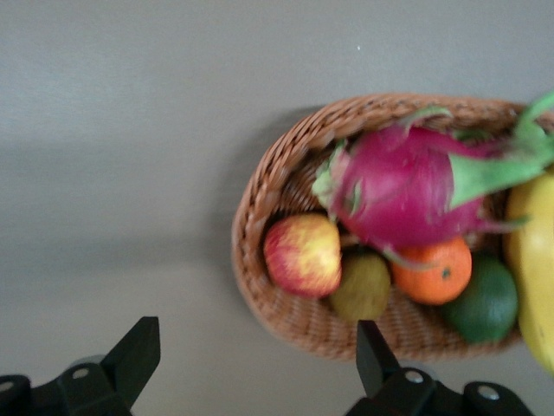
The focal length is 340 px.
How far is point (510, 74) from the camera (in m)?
0.319
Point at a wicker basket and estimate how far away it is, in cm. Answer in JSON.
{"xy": [416, 334], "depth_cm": 32.1}
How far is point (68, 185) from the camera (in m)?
0.305
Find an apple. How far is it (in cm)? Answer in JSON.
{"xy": [303, 242], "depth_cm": 25.1}
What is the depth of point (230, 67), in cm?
29.3
